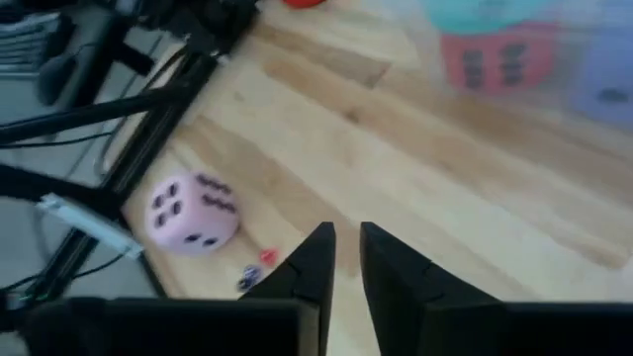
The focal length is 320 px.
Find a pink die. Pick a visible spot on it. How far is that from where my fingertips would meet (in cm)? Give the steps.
Where the fingertips would meet: pixel (348, 233), depth ≈ 10.9 cm
Pink die: pixel (192, 221), depth ≈ 34.8 cm
Forward = object depth - fingertip depth = 34.8 - 10.9 = 23.9 cm
Right of the fingertips ≈ -14.5 cm
Down from the fingertips ≈ 2.7 cm
Straight-line distance = √(forward² + right² + down²) = √(23.9² + (-14.5)² + 2.7²) = 28.1 cm
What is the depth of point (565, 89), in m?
0.248
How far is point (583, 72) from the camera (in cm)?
21.5
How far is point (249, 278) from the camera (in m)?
0.364
